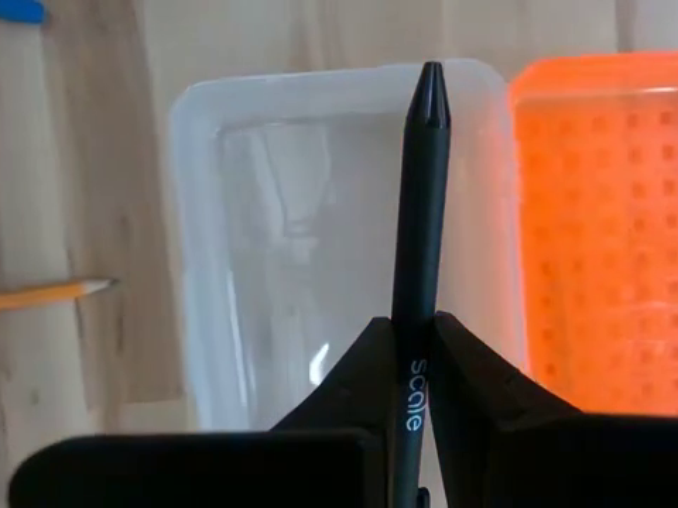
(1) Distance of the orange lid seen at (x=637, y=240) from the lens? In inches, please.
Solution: around 8.6 inches
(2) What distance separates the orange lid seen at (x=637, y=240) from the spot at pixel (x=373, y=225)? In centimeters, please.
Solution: around 13.3 centimeters
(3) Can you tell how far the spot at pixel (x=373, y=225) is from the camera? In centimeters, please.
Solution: around 21.3 centimeters
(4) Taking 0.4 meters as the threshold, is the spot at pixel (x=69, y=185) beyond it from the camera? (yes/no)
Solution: no
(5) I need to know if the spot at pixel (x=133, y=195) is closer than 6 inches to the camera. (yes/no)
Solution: no
